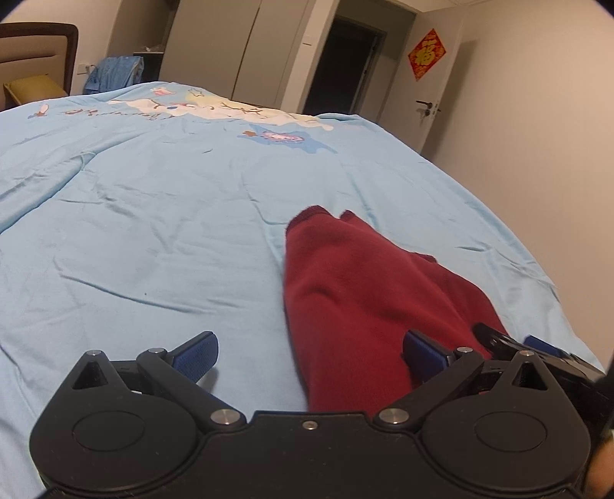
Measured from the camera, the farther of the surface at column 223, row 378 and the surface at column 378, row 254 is the surface at column 378, row 254.
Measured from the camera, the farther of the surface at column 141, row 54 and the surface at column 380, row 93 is the surface at column 380, row 93.
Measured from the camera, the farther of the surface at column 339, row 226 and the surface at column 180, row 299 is the surface at column 339, row 226.
